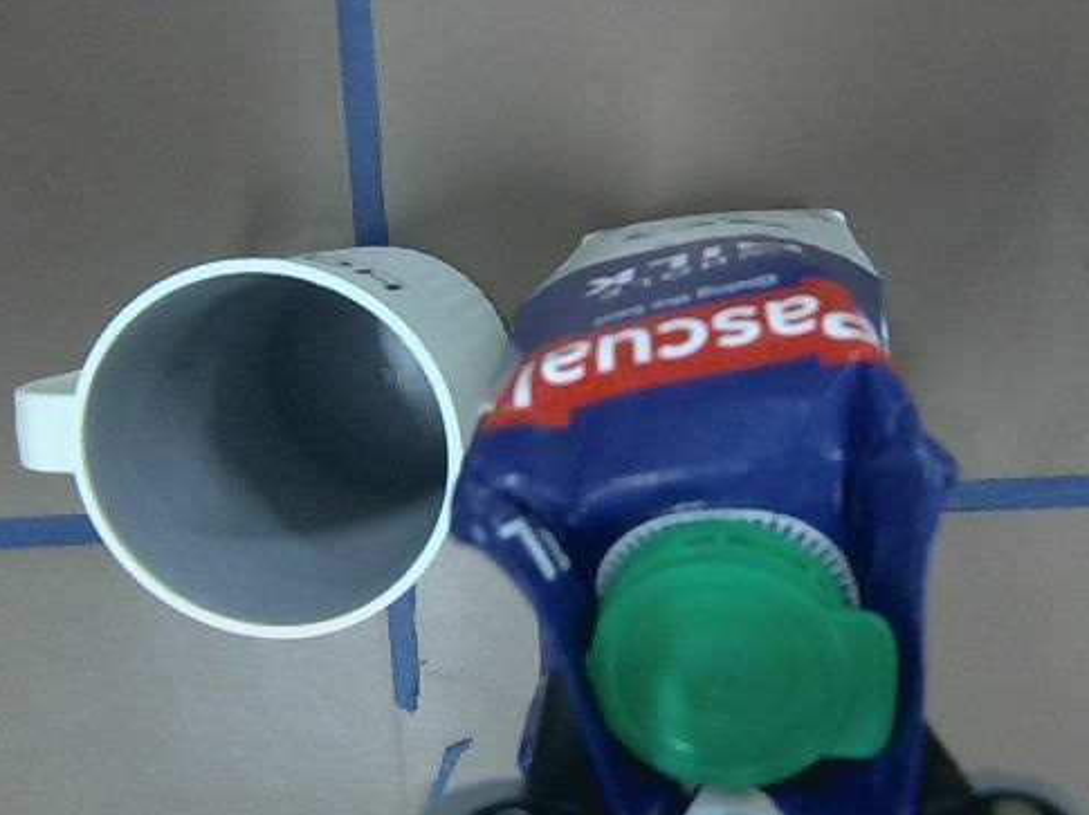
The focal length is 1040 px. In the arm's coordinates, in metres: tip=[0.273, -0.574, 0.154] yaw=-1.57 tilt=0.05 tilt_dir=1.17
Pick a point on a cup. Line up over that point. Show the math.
Cup: pixel (263, 425)
Where the gripper would land: (721, 728)
Gap right in the image ≈ -0.131 m
Gap up in the image ≈ 0.026 m
Image right, in the arm's axes = (cos(yaw), sin(yaw)) = (cos(-1.57), sin(-1.57)) = (0.001, -1.000)
Image up, in the arm's axes = (-sin(yaw), cos(yaw)) = (1.000, 0.001)
Move = gap right × image right + gap up × image up = -0.131 × (0.001, -1.000) + 0.026 × (1.000, 0.001) = (0.026, 0.131) m
Target = tip + move = (0.273, -0.574) + (0.026, 0.131) = (0.299, -0.443) m
Distance to move = √(0.026² + 0.131²) = 0.134 m
Lined up to begin with (within 0.02 m)? 0.134 ≥ 0.02, so no
